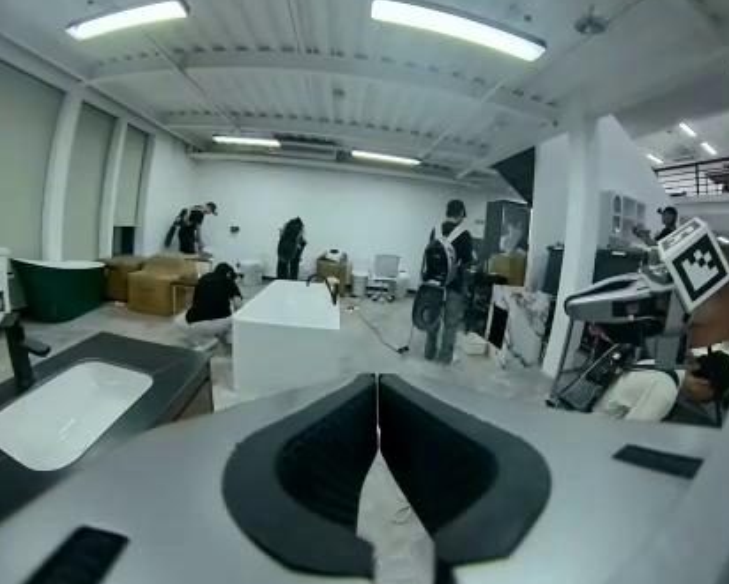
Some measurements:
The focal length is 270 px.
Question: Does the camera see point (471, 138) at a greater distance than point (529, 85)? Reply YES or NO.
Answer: YES

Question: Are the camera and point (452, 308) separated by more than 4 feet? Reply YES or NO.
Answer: YES

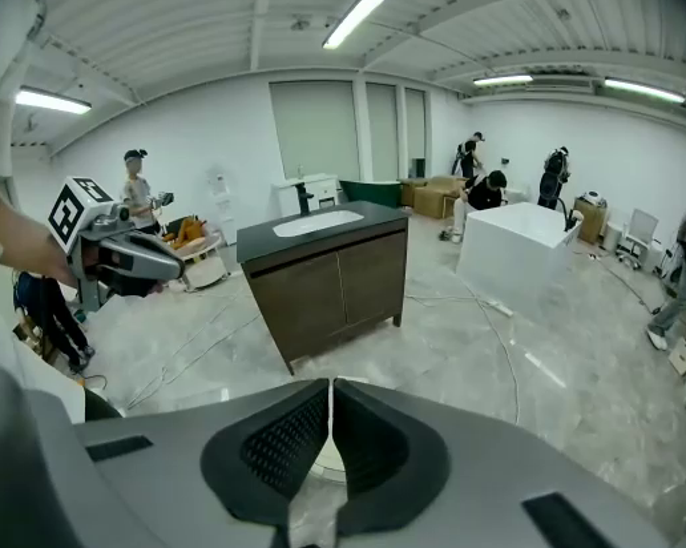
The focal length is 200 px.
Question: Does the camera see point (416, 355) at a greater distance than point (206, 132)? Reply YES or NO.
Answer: NO

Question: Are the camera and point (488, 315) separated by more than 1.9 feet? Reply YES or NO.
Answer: YES

